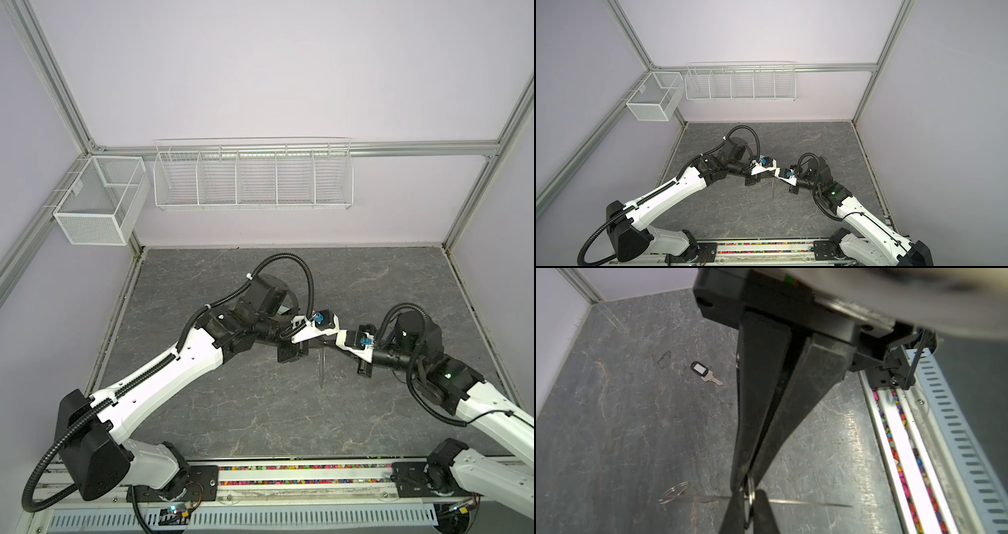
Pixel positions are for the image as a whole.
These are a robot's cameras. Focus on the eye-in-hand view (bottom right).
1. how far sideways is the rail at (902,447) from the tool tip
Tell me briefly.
9.8 inches to the right, more or less.
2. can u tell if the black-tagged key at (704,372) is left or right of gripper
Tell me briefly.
Left for the black-tagged key at (704,372).
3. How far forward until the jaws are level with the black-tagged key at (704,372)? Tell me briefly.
Around 13.6 inches forward.
